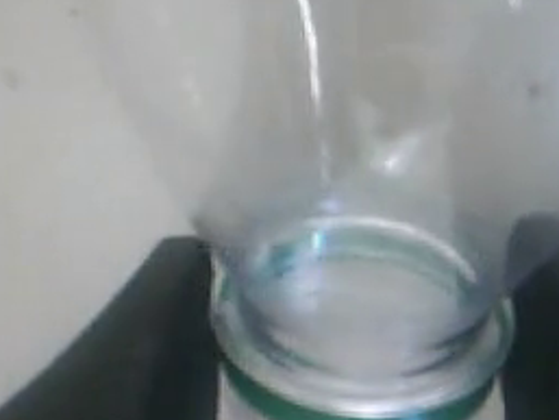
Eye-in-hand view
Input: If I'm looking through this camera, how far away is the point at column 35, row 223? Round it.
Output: The camera is 15 cm from the point at column 35, row 223.
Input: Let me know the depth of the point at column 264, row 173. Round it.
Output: It's 14 cm away.
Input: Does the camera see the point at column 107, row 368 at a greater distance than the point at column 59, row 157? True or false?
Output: false
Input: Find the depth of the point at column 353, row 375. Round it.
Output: Looks like 12 cm.
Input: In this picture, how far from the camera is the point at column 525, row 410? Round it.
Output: Looks like 12 cm.
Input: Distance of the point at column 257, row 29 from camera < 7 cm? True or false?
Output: false
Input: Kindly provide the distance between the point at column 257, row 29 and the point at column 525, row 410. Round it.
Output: Close to 6 cm.
